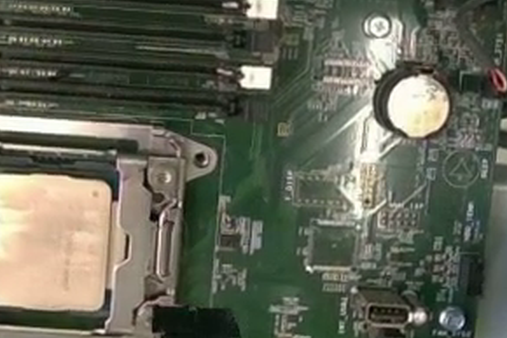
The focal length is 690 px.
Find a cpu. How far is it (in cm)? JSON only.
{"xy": [44, 240], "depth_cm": 21.8}
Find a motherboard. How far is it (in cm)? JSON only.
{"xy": [345, 204], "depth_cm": 22.8}
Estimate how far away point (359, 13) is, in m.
0.222
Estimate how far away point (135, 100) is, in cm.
22.2
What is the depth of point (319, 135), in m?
0.225
